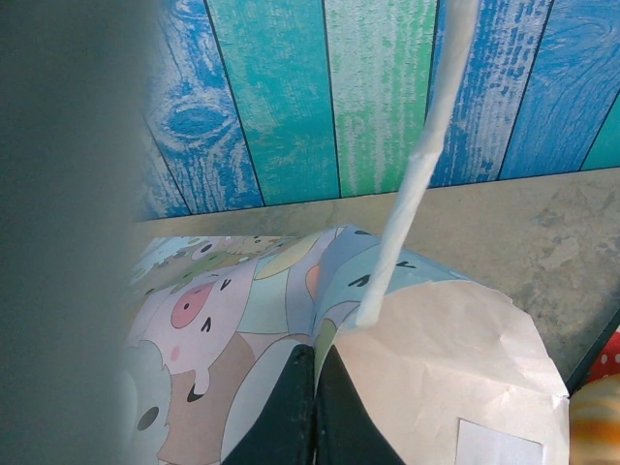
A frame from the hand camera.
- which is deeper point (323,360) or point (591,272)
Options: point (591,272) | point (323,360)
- point (591,272)
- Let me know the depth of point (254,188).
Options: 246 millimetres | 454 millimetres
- 454 millimetres
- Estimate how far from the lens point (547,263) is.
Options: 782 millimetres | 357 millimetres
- 357 millimetres
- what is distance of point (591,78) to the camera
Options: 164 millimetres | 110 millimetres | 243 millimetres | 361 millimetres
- 361 millimetres
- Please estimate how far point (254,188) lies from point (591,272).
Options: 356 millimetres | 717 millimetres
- 356 millimetres
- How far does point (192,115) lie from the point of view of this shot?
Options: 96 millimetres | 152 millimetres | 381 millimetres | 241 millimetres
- 381 millimetres
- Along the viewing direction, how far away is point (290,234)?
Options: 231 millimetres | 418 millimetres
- 418 millimetres
